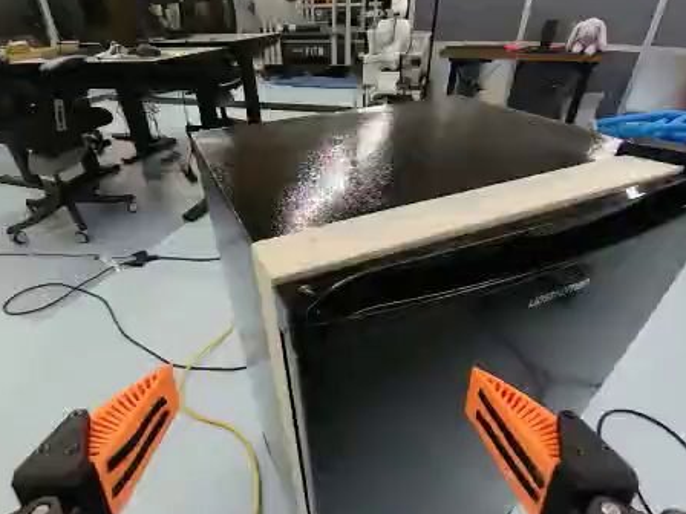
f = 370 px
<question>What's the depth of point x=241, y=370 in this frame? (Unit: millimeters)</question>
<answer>Depth: 1153 mm.</answer>
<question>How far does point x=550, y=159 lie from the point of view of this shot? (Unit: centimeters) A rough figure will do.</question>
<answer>It's roughly 41 cm from the lens.</answer>
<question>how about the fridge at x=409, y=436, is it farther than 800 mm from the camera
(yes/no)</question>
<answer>no</answer>
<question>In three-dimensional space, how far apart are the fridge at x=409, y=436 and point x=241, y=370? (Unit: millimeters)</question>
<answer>roughly 918 mm</answer>
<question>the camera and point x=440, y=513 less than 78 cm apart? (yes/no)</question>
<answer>yes</answer>
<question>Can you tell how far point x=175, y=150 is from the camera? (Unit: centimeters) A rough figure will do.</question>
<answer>Its depth is about 316 cm.</answer>
